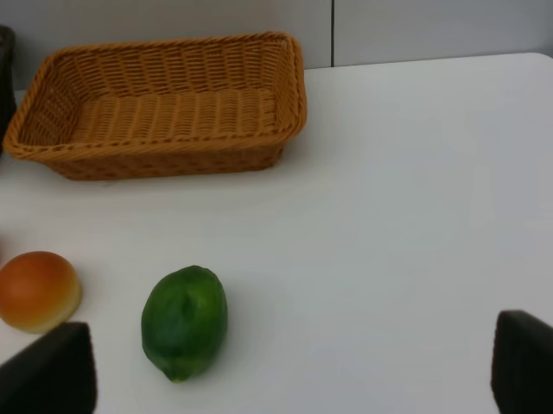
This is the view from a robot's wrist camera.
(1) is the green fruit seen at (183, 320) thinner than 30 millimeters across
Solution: No
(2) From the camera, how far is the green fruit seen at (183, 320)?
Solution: 373 millimeters
